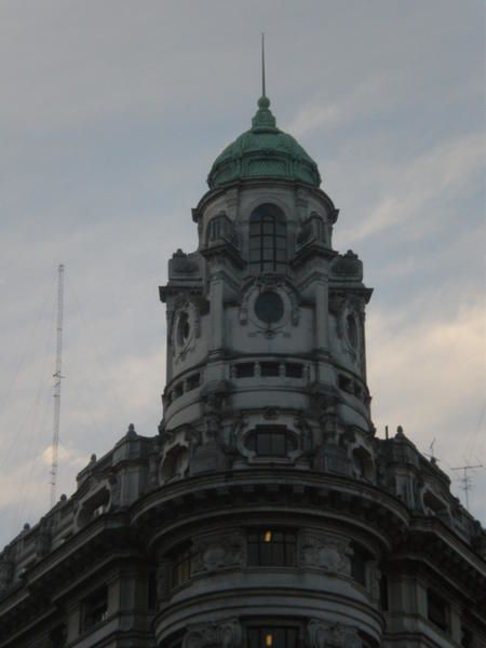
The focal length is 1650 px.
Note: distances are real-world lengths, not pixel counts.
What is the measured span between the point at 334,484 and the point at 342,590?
16.5 ft

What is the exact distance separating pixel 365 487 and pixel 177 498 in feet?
29.8

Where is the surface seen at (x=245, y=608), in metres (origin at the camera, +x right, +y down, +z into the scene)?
(0.13, 13.20, 76.69)

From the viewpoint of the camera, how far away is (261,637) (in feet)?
251

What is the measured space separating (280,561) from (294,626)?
3.41m

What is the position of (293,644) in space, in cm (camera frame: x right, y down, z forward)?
(232, 1481, 7644)

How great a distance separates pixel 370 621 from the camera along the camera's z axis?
7888 cm

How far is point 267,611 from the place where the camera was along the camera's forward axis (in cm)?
7650

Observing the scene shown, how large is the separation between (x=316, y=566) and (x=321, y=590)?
124 cm

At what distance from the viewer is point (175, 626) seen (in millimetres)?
78312

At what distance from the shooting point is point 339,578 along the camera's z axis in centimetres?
7844

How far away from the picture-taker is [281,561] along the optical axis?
258ft

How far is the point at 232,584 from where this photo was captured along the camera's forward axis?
77562 millimetres

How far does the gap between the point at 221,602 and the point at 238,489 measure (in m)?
5.40

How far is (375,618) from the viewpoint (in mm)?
79375

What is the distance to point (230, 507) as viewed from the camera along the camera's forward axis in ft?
260

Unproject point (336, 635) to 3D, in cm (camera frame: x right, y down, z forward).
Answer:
(433, 1444, 7662)

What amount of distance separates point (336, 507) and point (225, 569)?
20.6ft
